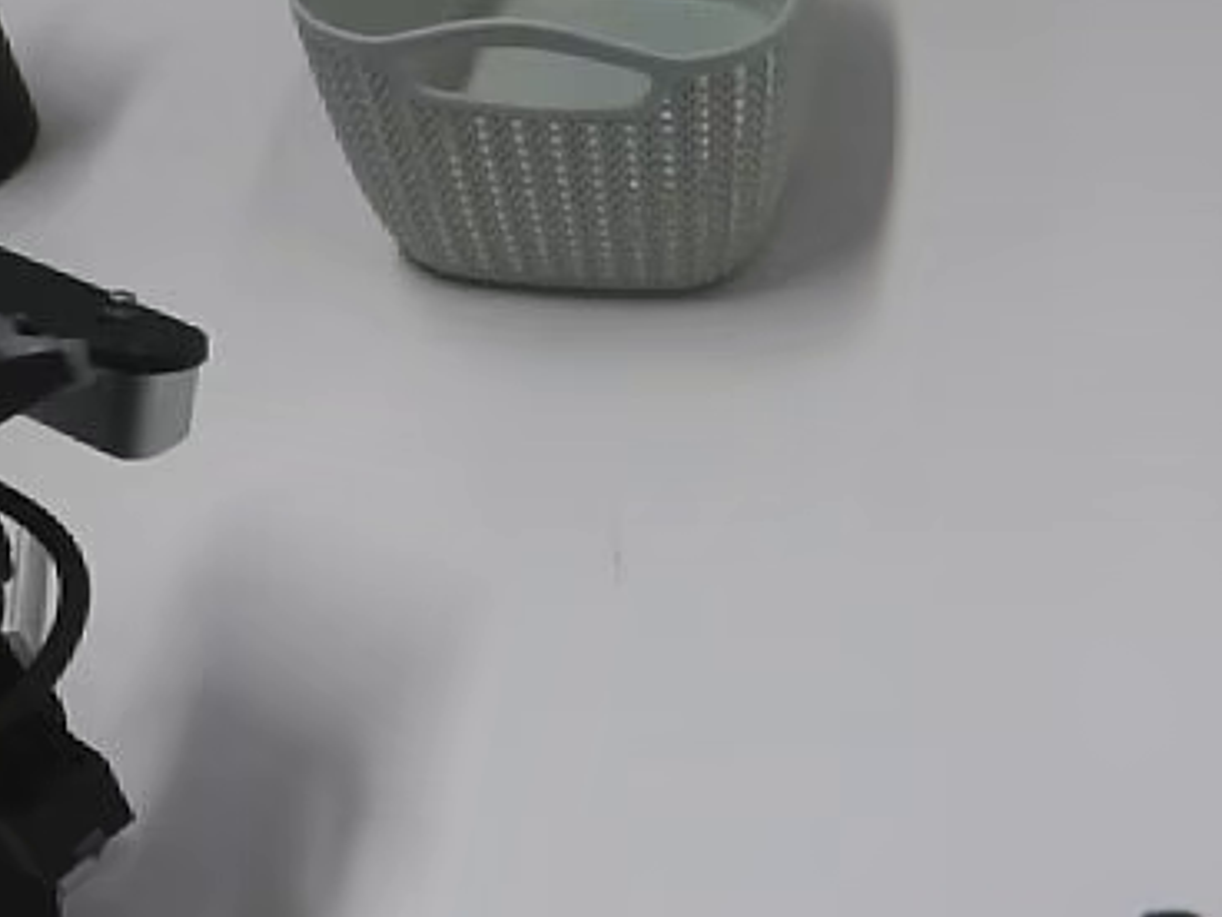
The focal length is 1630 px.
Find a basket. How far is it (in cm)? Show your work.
Location: (549, 124)
Opposite edges: (337, 127), (798, 127)
Size in the image = 798 - 337 = 461 px
Physical size ≈ 13.5 cm
Distance from the camera = focal length × physical size / size in the image = 1630 × 13.5 / 461 = 47.7 cm
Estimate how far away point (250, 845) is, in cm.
38.8
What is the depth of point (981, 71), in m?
0.594
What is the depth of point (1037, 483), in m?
0.469
